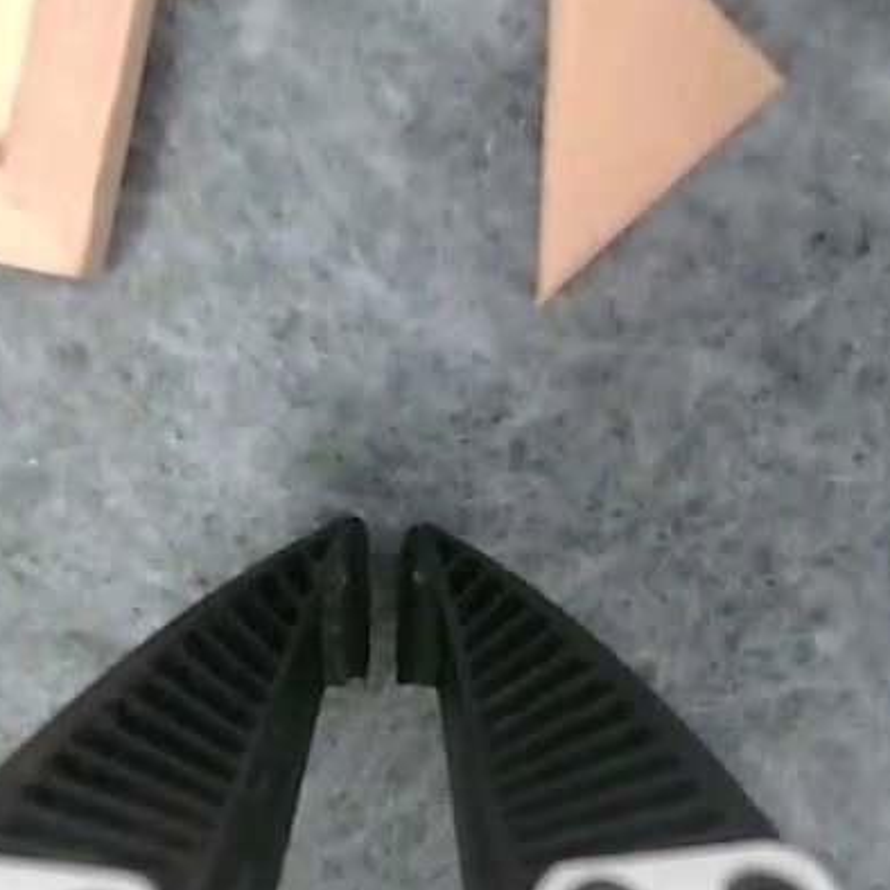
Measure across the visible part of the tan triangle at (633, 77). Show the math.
Physical size ~ 2.5 cm
Endpoints: (547, 74), (779, 84)
Size in pixels = sqrt((779 - 547)**2 + (84 - 74)**2) = 232 px
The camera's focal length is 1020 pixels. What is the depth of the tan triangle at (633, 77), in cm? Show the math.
Distance from the camera = focal length * physical size / size in pixels = 1020 * 2.5 / 232 = 11.0 cm
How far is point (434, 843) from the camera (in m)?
0.129
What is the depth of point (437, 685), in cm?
11.3
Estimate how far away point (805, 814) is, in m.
0.134
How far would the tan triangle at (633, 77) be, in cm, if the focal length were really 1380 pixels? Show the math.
Distance from the camera = focal length * physical size / size in pixels = 1380 * 2.5 / 232 = 14.9 cm
